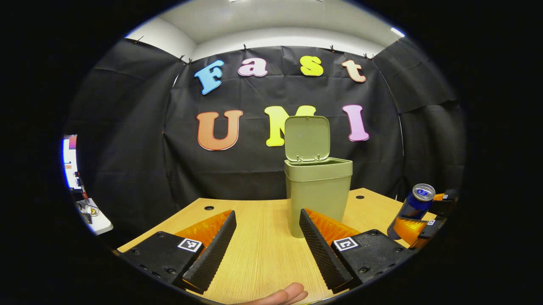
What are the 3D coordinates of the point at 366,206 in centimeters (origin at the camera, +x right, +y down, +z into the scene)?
(46.1, 27.8, 48.1)

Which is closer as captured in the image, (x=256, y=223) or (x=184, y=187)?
(x=256, y=223)

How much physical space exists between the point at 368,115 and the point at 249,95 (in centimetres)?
86.1

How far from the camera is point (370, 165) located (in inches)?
29.50

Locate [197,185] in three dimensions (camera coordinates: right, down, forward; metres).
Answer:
(-0.459, 0.218, 0.758)

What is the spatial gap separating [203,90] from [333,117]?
0.946 m

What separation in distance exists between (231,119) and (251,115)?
0.430 feet

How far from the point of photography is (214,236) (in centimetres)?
8.4

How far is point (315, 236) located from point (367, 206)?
2.026 ft

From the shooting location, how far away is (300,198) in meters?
0.318

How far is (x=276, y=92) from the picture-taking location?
0.835 metres

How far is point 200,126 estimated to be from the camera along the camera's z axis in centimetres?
76.3

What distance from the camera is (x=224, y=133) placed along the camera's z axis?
78.7cm

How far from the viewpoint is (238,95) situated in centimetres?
81.1

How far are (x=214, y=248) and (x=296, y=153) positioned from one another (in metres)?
0.462

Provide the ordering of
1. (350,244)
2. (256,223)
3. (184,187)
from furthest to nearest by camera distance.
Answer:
(184,187)
(256,223)
(350,244)

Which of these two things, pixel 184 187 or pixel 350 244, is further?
pixel 184 187

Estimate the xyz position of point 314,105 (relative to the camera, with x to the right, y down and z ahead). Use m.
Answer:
(0.309, -0.398, 0.849)

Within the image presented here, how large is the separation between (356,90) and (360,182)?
785 mm

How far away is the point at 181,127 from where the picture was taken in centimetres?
73.1

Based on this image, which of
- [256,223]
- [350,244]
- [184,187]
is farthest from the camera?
[184,187]

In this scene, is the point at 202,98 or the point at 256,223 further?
the point at 202,98

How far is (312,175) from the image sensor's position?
0.310 m
